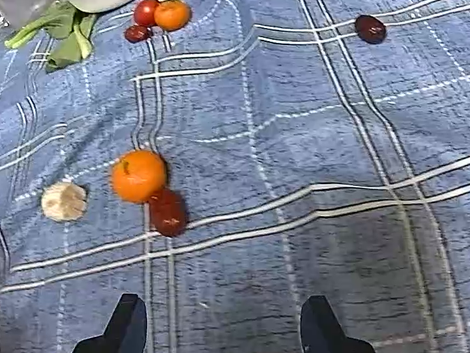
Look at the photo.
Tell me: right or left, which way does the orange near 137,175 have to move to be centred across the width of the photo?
right
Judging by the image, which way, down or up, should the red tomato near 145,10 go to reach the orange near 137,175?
down
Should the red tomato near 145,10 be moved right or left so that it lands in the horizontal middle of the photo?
right
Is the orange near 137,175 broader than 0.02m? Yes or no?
Yes
